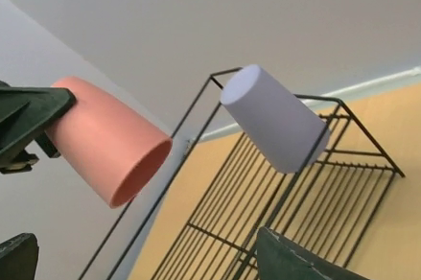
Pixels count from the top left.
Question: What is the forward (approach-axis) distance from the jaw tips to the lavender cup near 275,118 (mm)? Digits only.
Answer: 262

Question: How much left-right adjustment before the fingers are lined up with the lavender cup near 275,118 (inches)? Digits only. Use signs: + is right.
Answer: 5.5

